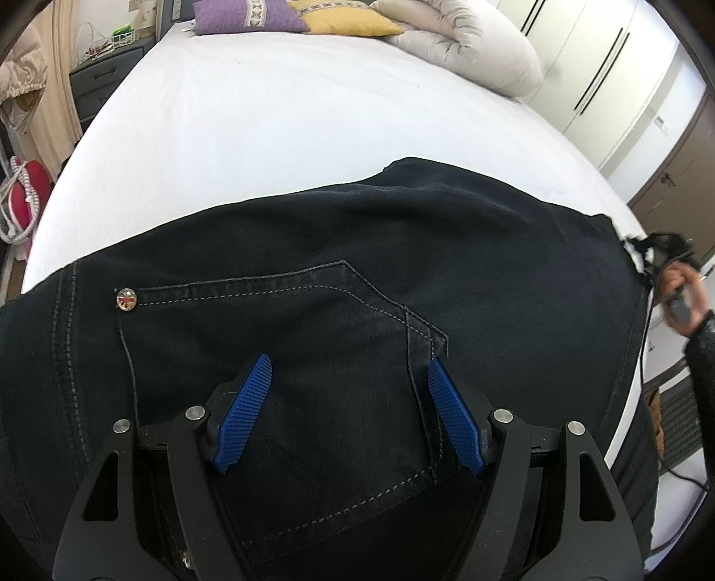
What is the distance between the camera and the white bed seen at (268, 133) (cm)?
22.3 cm from the camera.
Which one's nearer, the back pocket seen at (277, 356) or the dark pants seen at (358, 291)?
That would be the back pocket.
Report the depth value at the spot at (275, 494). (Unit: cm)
8.5 cm from the camera.
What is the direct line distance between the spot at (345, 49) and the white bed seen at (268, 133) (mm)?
Approximately 604 mm.
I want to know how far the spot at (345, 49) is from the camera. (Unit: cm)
Looks like 54.7 cm.
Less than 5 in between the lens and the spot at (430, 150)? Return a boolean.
false
